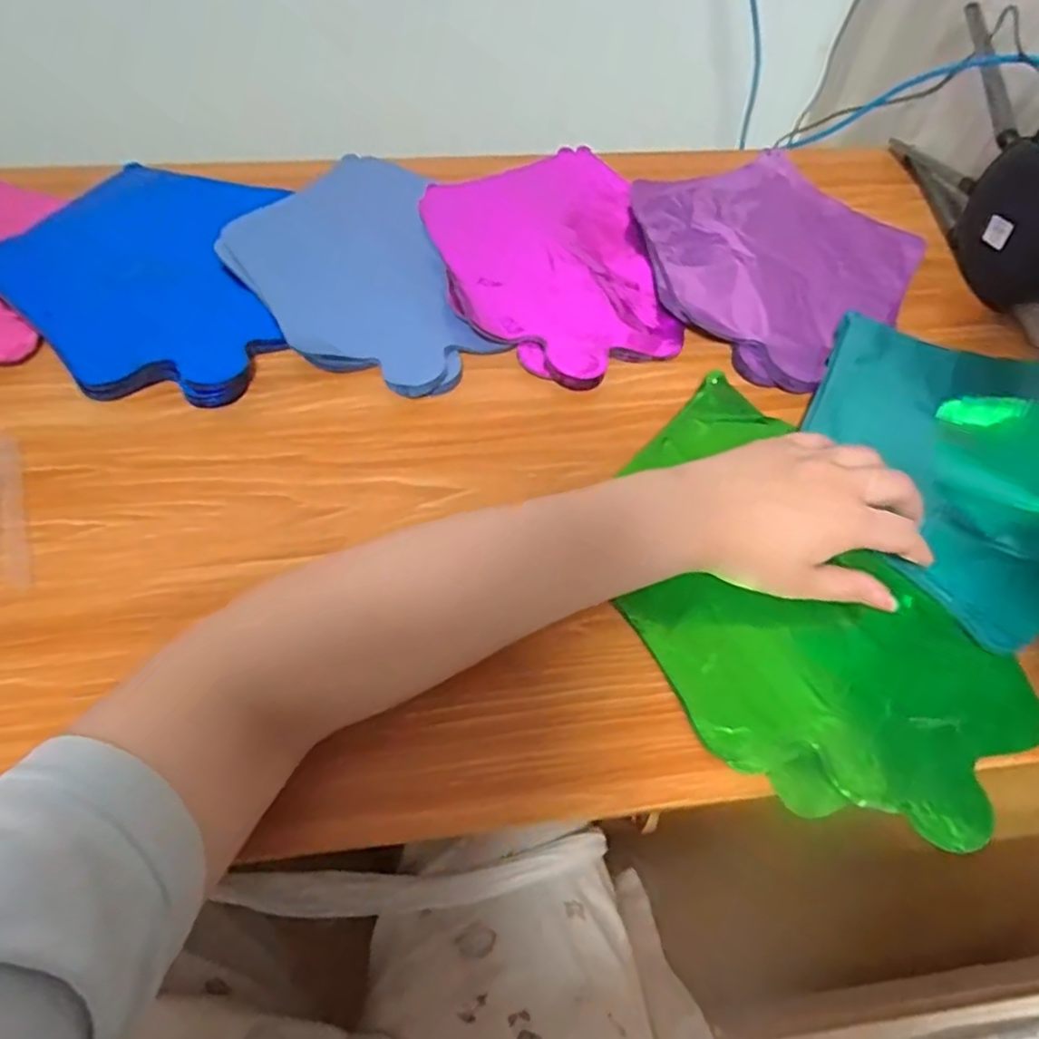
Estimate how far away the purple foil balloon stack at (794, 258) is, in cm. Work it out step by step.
Endpoints: (661, 182), (889, 323)
True size ≈ 22.0 cm
Size in the image = sqrt((889 - 661)^2 + (323 - 182)^2) = 268 px
Focal length ≈ 670 px
Distance = focal length * true size / size in the image = 670 * 22.0 / 268 = 55.0 cm
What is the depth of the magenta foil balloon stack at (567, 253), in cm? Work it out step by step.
Endpoints: (510, 169), (592, 387)
True size ≈ 18.4 cm
Size in the image = sqrt((592 - 510)^2 + (387 - 169)^2) = 233 px
Distance = focal length * true size / size in the image = 670 * 18.4 / 233 = 52.9 cm
